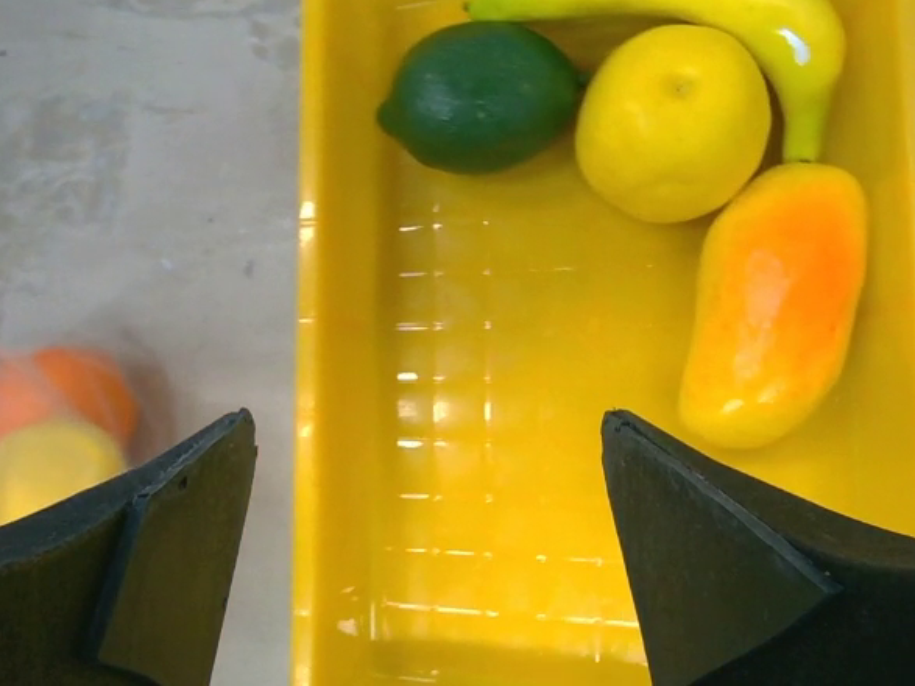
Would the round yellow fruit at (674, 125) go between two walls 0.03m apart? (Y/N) N
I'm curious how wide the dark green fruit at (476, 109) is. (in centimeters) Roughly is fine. about 7cm
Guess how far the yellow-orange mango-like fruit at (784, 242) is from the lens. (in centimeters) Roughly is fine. about 26cm
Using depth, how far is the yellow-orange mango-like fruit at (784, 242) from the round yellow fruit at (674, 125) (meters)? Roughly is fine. about 0.06m
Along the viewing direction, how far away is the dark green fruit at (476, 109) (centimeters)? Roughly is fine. about 28cm
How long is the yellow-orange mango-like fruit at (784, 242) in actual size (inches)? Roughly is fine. about 4in
